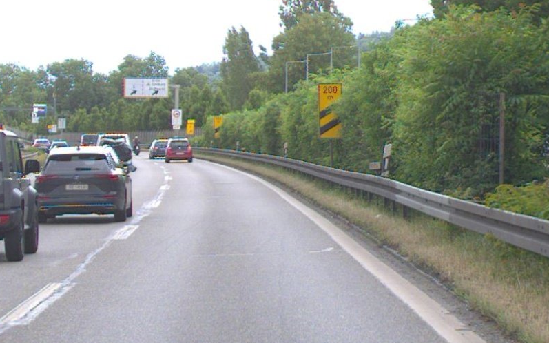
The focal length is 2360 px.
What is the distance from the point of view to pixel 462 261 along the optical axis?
79.9 ft

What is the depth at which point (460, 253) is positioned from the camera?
25524mm

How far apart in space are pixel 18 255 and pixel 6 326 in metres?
9.94

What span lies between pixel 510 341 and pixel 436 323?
1.76 metres

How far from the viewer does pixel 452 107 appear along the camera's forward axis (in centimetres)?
3296

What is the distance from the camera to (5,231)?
28930 millimetres

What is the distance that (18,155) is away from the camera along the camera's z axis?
29.1 metres

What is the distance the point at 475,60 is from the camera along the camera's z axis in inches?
1271

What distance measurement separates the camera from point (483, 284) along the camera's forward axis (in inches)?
827

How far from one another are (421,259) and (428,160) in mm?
8388

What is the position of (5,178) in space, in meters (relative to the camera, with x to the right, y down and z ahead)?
(-3.31, 0.09, 29.02)

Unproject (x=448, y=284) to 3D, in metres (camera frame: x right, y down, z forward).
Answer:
(1.72, 1.12, 23.33)

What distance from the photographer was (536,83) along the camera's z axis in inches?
1262

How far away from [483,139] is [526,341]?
1525 cm

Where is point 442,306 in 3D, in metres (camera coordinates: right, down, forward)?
(1.46, 1.17, 20.50)

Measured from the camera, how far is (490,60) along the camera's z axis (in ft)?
106
